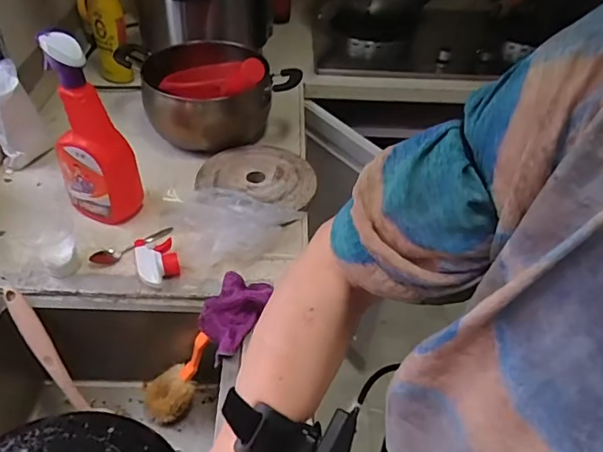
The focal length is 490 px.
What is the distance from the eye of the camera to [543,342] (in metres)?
0.237

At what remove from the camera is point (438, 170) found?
0.288 meters

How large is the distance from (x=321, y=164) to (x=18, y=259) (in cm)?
75.9

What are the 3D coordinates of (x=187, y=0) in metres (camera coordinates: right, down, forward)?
(-0.249, -0.492, 1.065)

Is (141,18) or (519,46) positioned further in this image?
(519,46)

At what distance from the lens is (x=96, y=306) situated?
680mm

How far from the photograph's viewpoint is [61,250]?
68.1 cm

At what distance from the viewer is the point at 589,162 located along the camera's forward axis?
0.734ft

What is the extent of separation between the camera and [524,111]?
0.246 metres

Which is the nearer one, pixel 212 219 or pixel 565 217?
pixel 565 217

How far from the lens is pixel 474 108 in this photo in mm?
287

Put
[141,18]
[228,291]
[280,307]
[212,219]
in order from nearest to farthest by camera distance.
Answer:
[280,307]
[228,291]
[212,219]
[141,18]

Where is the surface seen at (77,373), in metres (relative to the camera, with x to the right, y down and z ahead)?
(-0.348, 0.230, 0.756)

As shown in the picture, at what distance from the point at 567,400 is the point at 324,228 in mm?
185

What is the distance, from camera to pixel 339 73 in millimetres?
1301

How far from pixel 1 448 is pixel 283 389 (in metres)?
0.350

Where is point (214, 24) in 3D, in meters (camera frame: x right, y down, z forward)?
(-0.209, -0.482, 1.171)

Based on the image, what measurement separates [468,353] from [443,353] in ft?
0.047

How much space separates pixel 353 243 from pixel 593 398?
156 mm

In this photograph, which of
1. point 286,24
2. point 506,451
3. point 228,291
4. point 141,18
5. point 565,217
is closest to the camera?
point 565,217

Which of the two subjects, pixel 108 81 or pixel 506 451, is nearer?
pixel 506 451

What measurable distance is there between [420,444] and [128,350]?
541 millimetres

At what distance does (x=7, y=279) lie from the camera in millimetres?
696
